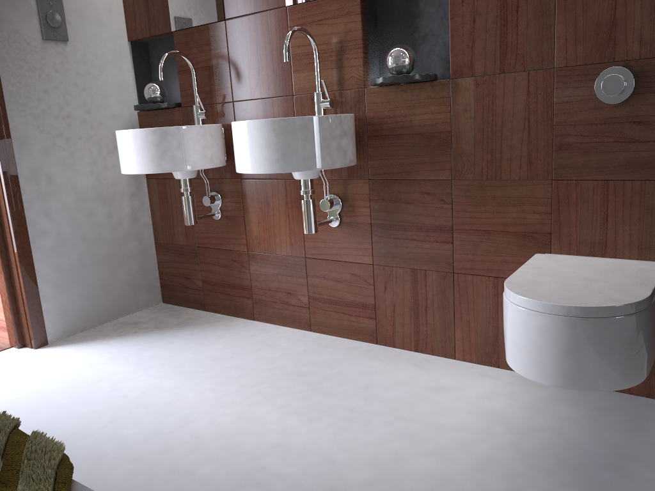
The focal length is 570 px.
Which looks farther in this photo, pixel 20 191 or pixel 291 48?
pixel 20 191

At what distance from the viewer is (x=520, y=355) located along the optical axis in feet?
4.29

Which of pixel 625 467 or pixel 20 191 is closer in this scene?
pixel 625 467

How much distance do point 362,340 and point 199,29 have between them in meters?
1.44

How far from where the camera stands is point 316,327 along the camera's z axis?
7.65 feet

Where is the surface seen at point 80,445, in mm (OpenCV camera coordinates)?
(-696, 566, 1600)

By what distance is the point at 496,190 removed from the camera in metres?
1.78

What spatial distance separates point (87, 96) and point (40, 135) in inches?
11.2

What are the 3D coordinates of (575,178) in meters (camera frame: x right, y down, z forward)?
(0.72, -0.19, 1.64)

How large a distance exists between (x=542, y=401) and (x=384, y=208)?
2.68ft

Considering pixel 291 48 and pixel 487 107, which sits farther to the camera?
pixel 291 48

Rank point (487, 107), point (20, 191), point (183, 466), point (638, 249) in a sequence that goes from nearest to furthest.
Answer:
point (183, 466) → point (638, 249) → point (487, 107) → point (20, 191)

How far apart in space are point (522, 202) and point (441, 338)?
0.57m

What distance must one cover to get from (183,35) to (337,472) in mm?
1886

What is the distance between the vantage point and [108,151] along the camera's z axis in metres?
2.58

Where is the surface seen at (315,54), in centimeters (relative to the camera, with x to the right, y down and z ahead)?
(-4, -67, 199)

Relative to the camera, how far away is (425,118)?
1869mm

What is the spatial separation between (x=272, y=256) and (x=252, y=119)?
57 cm

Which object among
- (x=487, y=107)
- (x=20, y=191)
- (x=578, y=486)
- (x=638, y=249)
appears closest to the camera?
(x=578, y=486)

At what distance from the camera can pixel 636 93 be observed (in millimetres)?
1508

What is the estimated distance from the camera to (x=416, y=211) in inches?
77.1

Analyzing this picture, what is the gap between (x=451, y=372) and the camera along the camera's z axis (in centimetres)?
190

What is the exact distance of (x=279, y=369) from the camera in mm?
2011
